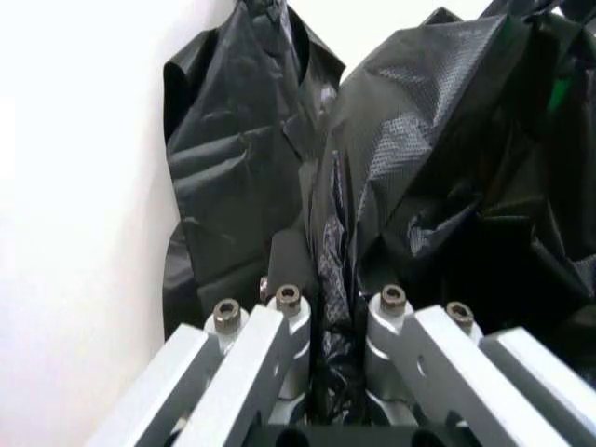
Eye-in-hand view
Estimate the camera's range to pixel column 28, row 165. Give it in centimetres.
28.0 centimetres
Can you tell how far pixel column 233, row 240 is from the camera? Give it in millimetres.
367 millimetres
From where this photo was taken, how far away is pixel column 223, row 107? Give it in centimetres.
35.9 centimetres
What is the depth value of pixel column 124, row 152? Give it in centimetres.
31.9 centimetres
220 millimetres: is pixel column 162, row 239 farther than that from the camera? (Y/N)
Y
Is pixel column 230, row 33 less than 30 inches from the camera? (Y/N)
Y
